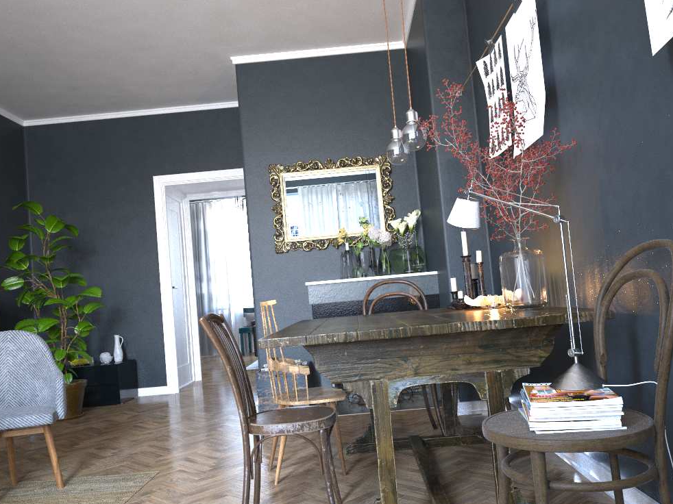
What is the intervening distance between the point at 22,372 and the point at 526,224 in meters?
2.78

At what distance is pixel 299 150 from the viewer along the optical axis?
5277mm

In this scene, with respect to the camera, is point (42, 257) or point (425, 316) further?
point (42, 257)

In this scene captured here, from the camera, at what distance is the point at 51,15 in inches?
171

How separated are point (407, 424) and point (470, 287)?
111 cm

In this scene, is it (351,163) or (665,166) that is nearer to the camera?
(665,166)

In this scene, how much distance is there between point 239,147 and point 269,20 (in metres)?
1.95

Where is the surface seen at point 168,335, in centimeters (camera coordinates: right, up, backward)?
(-173, -87, -629)

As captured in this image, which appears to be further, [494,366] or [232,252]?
[232,252]

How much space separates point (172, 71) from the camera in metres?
5.53

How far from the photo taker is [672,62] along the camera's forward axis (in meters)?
1.69

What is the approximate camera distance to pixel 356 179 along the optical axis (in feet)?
17.1

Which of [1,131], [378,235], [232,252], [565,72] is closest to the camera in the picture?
[565,72]

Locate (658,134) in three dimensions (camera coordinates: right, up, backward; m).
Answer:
(0.95, 0.35, -1.79)

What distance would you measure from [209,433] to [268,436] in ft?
6.83

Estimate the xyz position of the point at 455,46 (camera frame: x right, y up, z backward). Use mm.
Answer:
(815, 1406, -4179)

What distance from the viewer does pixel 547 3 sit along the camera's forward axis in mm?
2621

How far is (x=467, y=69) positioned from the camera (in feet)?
13.7

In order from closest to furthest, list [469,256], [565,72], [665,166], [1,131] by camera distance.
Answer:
[665,166] < [565,72] < [469,256] < [1,131]

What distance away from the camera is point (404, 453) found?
3135 millimetres

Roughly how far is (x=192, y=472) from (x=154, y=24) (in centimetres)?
327

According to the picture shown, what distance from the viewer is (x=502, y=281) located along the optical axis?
2.47 metres

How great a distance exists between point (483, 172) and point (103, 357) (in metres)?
4.14
